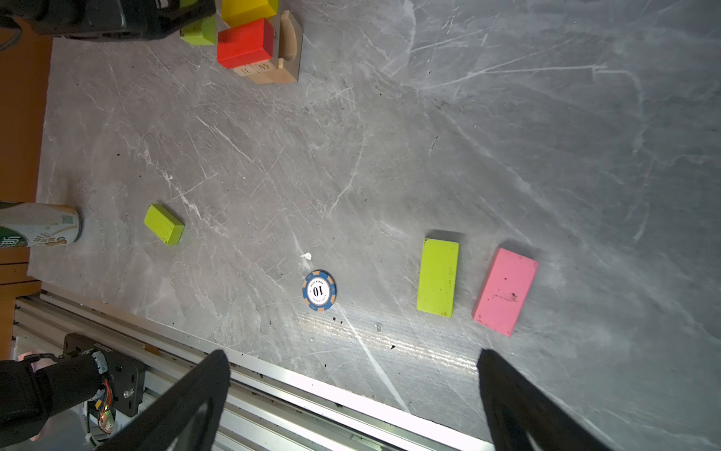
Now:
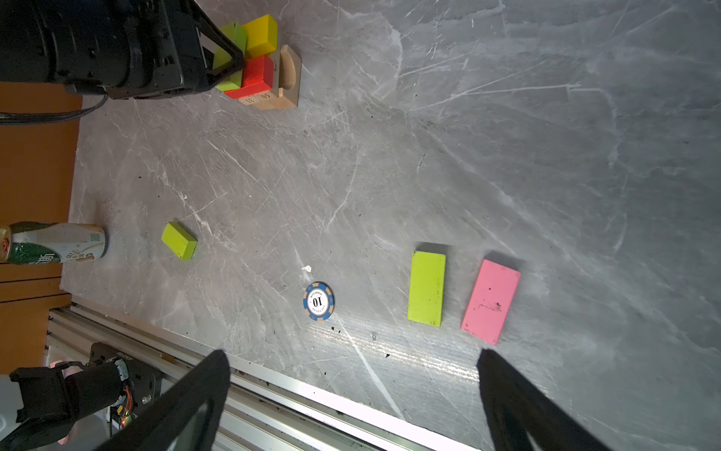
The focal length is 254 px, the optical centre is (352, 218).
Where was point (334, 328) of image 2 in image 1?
[335, 319]
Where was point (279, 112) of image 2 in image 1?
[277, 86]
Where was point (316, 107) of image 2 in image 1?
[319, 82]
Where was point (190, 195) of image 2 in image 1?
[177, 176]
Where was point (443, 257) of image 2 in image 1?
[456, 246]
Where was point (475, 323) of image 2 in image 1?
[488, 314]
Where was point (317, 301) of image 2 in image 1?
[317, 290]
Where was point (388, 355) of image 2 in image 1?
[393, 347]
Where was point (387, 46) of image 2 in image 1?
[399, 18]
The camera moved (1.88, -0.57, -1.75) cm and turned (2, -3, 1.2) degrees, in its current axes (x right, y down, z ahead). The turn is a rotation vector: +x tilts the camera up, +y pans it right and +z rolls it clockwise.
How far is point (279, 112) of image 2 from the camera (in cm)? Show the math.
Same point in image 1: (277, 86)
Lens distortion: small, but non-square pixels can throw off triangulation
Estimated depth: about 33.5 cm
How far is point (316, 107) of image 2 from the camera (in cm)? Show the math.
Same point in image 1: (319, 82)
Lens distortion: small, but non-square pixels can throw off triangulation
Estimated depth: about 31.1 cm
